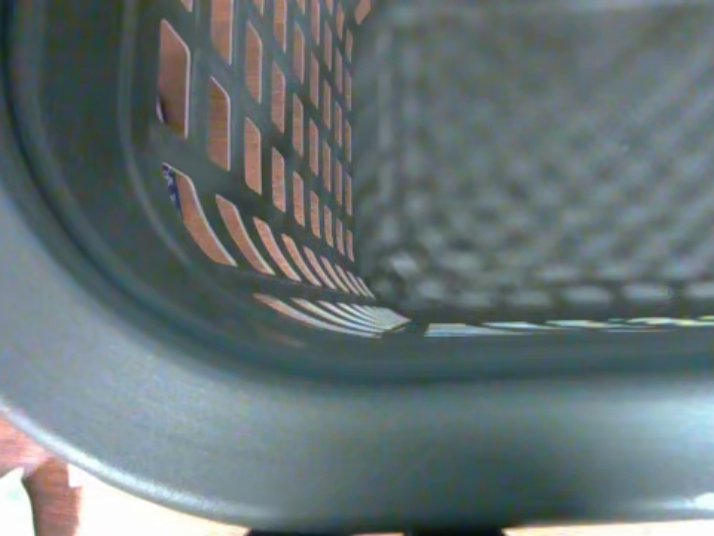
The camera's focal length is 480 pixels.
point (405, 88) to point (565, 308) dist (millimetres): 182
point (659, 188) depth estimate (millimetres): 298
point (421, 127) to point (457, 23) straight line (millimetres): 82
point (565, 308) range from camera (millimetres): 292
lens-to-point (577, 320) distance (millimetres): 289
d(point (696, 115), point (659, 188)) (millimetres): 59
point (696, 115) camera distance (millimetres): 303
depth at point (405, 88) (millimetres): 332
